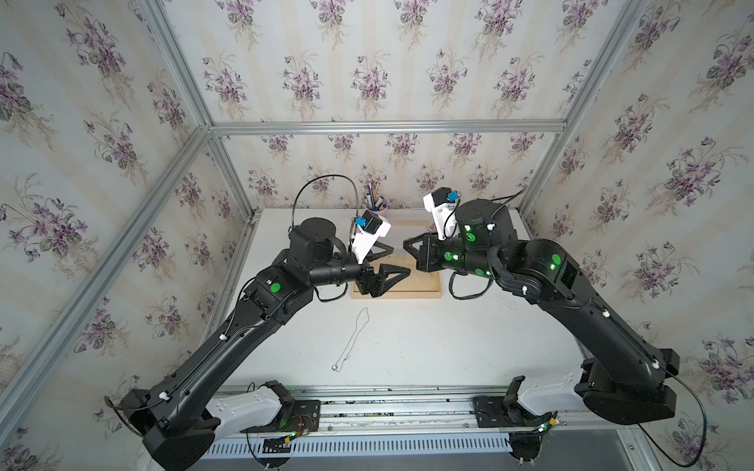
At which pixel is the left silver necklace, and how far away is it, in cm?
(362, 318), 92.3 cm
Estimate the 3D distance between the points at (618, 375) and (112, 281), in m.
0.905
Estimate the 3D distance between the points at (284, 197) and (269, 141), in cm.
26.0
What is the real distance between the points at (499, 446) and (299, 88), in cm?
113.8
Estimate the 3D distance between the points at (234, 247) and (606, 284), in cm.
129.4
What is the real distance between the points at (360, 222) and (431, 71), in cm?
63.8
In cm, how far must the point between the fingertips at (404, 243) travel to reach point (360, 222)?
13.2
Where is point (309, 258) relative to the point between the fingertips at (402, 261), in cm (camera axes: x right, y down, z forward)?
-15.9, -1.7, -13.3
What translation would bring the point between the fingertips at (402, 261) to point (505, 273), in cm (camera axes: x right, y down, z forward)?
12.8, 0.1, -19.0
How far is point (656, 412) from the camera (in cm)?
37.8
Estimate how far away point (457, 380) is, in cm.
81.5
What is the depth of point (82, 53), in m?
0.563
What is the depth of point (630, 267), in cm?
77.1
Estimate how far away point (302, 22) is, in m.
0.772
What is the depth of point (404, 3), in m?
0.751
